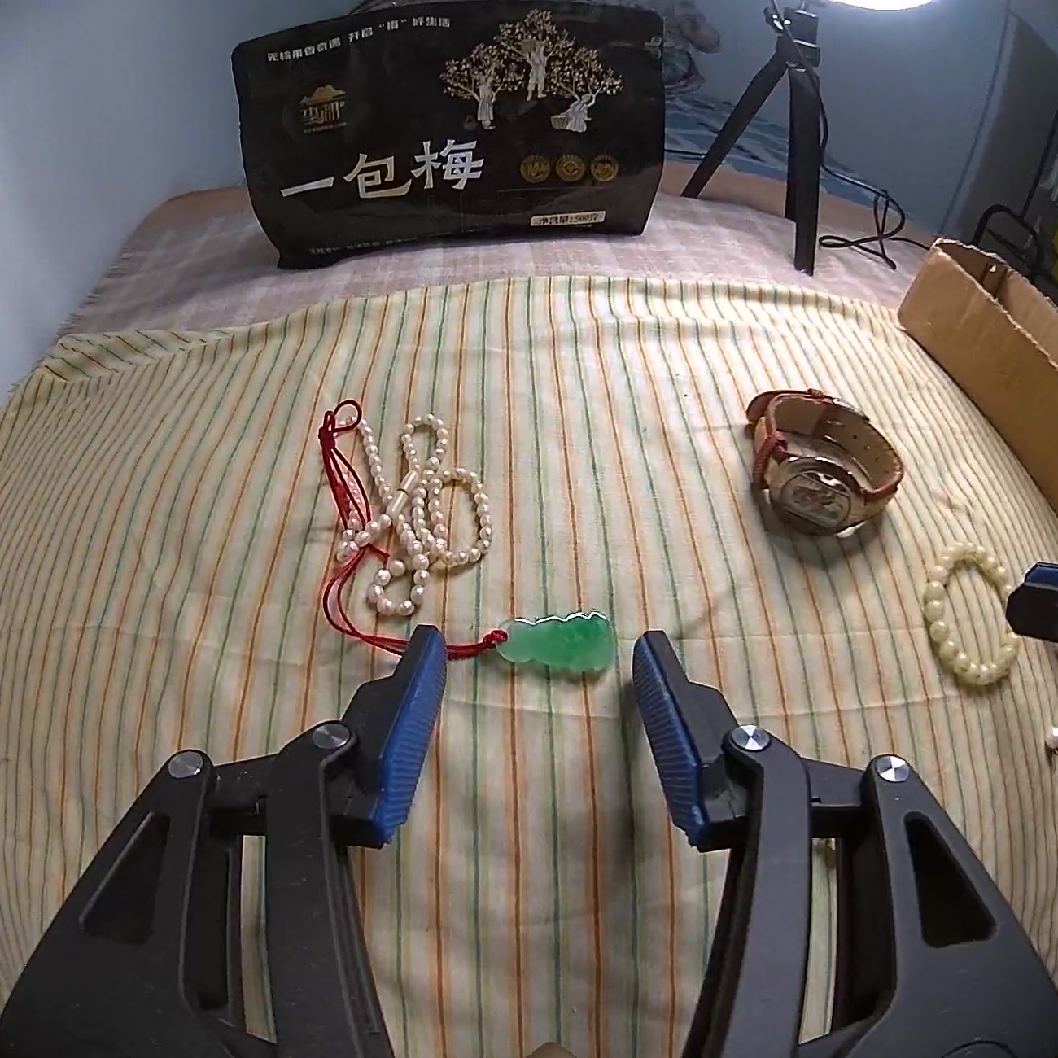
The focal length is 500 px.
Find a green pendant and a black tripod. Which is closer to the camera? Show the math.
Green pendant: pixel (579, 640), depth ≈ 13.0 cm
Black tripod: pixel (801, 200), depth ≈ 26.3 cm
Compare the depths: 13.0 < 26.3
Closer: green pendant
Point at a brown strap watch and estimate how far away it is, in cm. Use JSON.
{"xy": [828, 472], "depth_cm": 14.0}
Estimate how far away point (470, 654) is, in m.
0.126
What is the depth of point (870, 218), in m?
0.396
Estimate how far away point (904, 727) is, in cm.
11.3
